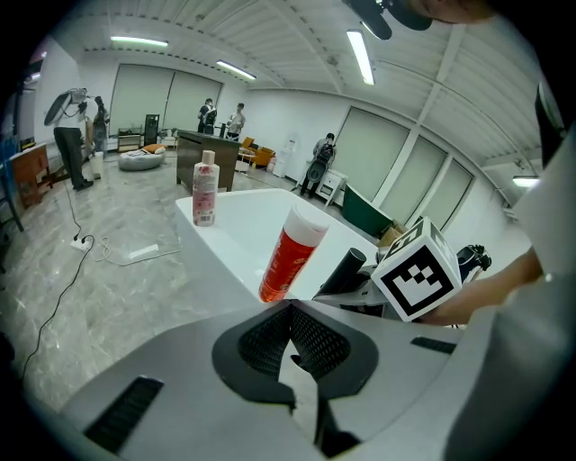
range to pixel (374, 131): 2.50 meters
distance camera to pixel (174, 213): 1.16 meters
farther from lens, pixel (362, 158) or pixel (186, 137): pixel (362, 158)
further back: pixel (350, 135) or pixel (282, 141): pixel (282, 141)
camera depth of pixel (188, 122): 3.26 meters
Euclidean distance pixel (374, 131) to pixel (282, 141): 2.62 meters
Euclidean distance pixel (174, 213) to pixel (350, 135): 3.92 meters
